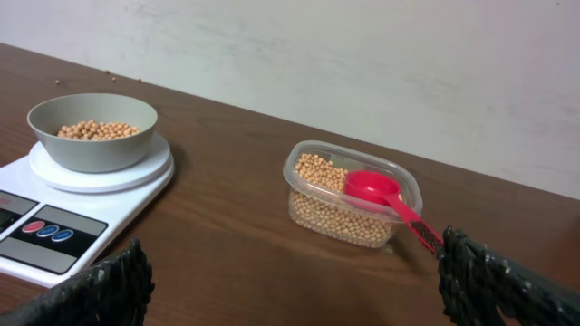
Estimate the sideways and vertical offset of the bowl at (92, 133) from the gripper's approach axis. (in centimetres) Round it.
22 cm to the left, then 4 cm down
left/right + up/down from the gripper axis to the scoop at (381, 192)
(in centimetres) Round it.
11 cm to the right, then 10 cm down
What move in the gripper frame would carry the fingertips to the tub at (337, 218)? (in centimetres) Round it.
5 cm to the right, then 12 cm down, then 20 cm forward
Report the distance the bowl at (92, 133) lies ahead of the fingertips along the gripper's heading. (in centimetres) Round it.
24 cm
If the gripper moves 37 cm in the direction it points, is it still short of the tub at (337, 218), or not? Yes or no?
no
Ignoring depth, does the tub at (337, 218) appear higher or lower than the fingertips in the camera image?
higher
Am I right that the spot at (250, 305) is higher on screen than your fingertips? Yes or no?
no
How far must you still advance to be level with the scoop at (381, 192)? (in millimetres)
222 mm
